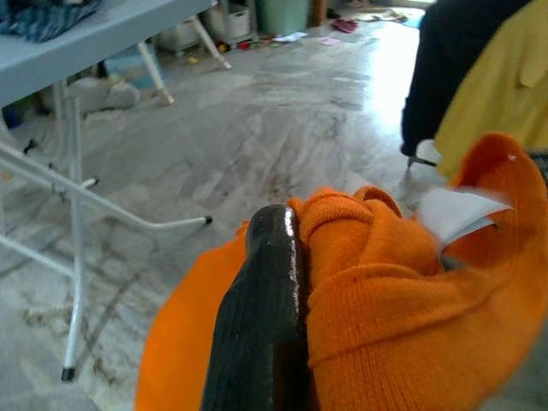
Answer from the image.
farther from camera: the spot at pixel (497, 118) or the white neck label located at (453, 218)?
spot at pixel (497, 118)
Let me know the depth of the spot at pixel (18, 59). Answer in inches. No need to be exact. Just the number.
18
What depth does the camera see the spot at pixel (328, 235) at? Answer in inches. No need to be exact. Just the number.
3
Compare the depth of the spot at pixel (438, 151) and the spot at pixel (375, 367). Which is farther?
spot at pixel (438, 151)
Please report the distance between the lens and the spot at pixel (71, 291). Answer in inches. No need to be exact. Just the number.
42
